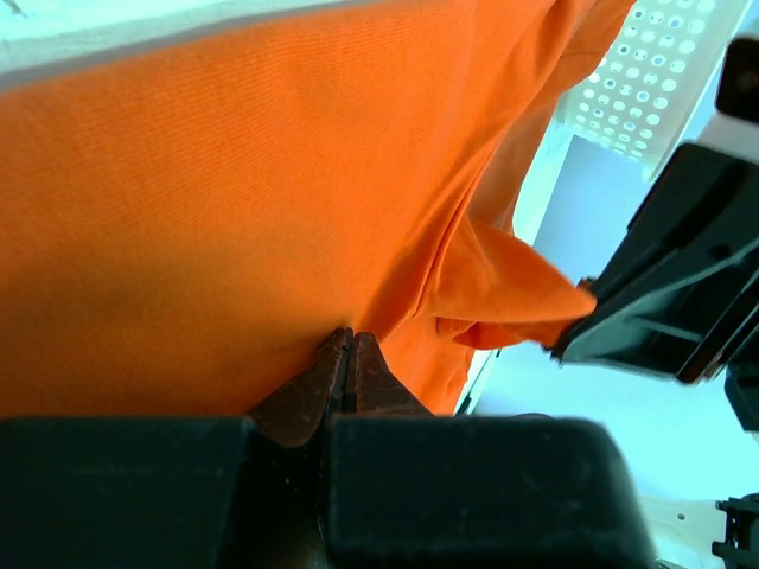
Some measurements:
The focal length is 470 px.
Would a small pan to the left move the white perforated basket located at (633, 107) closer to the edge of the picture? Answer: yes
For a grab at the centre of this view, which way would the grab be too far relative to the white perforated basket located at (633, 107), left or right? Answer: left
